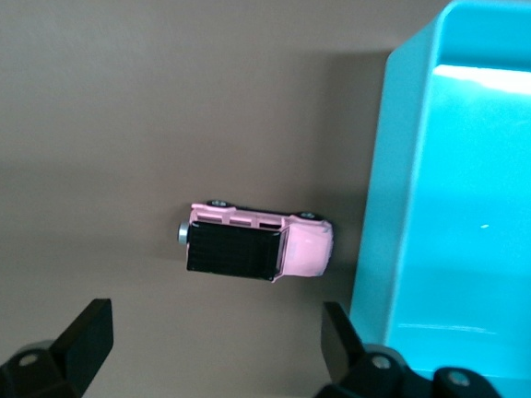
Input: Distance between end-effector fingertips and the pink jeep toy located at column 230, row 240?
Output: ~11.8 cm
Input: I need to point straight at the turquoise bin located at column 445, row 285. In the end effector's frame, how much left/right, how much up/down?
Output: 20.0 cm to the right, then 5.8 cm down
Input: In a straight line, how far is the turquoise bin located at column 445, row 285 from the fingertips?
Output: ~26.1 cm
